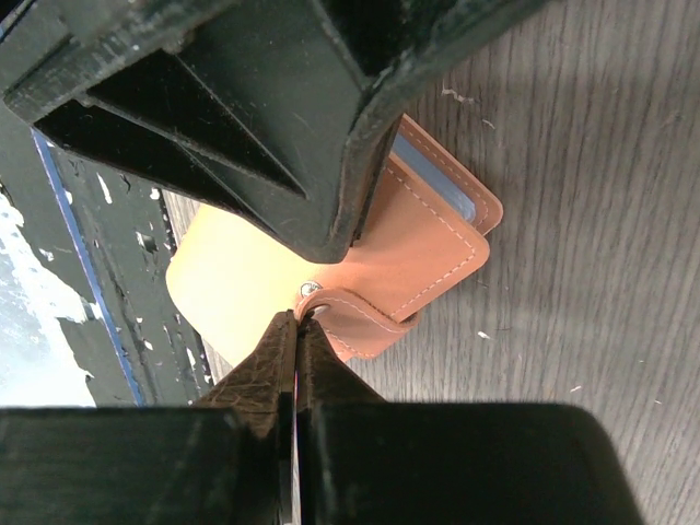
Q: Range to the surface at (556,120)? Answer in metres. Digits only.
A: 0.124
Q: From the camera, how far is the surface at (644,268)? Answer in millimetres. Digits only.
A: 133
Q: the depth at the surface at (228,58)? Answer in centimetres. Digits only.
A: 6.8
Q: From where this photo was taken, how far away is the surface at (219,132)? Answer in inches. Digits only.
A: 3.2
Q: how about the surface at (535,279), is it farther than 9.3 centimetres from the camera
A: Yes.
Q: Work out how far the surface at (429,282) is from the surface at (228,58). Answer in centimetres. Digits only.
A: 8.2
